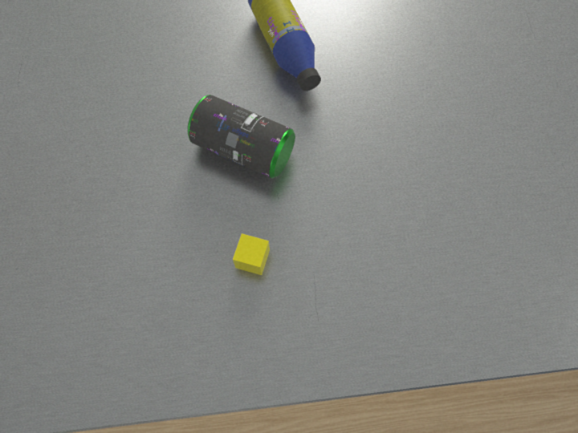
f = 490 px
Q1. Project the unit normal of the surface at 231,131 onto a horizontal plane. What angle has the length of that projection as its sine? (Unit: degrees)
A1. 25°

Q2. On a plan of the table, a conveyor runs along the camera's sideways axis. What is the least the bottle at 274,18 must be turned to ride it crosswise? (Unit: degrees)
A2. 22°

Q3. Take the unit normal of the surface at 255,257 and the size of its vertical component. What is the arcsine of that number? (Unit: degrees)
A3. 90°

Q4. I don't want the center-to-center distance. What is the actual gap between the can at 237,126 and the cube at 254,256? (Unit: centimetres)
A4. 8.1 cm

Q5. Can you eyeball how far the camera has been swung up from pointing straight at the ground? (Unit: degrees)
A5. 23°

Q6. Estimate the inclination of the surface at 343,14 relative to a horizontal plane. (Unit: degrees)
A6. 0°

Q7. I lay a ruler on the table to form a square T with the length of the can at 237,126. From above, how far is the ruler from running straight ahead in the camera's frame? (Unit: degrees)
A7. 26°

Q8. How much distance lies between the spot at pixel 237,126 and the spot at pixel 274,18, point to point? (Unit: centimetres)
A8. 18.6 cm

